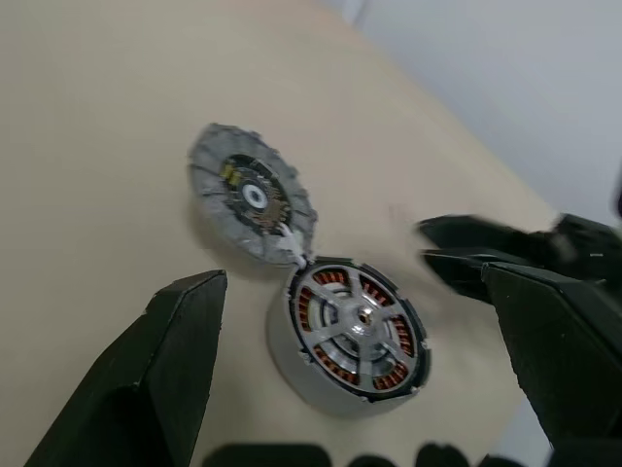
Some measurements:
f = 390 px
Say the depth of point (386,336). Reply in plain English. Answer: The distance between the lens and point (386,336) is 21.1 cm.
For this image, is the camera closer to point (299,418) or not, when compared with the spoked rotor at (362,313)? Reply YES or NO. Answer: YES
What depth would a depth sensor at the camera report for point (229,241)? Reply in plain English. Answer: Point (229,241) is at a depth of 18.5 cm.
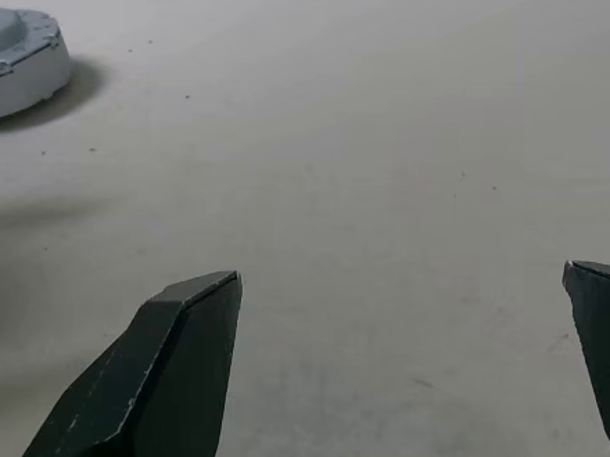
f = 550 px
Say the depth of point (126,409). Reply in plain English. Answer: The distance between the lens and point (126,409) is 6.2 cm.
For this image, is the camera closer to point (165,258) or not, when compared with point (495,337)? Reply YES or NO. Answer: NO
What depth would a depth sensor at the camera report for point (112,301)? Reply in plain English. Answer: Point (112,301) is at a depth of 19.5 cm.
